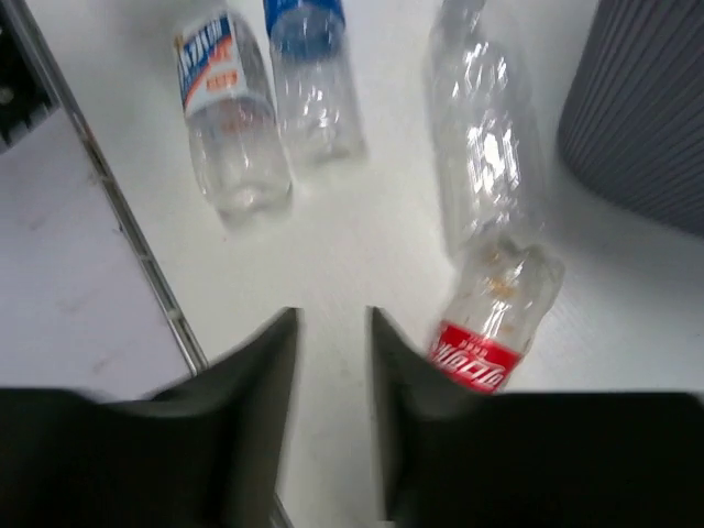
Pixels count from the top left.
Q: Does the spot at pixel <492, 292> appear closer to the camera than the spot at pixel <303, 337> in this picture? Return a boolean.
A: true
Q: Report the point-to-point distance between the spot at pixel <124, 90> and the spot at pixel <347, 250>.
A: 28.2 cm
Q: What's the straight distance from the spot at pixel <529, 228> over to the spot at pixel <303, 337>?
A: 19.4 cm
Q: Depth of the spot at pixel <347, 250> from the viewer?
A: 35.0 cm
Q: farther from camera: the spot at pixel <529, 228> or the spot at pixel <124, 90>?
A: the spot at pixel <124, 90>
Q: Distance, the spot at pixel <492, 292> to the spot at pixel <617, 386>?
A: 11.9 cm
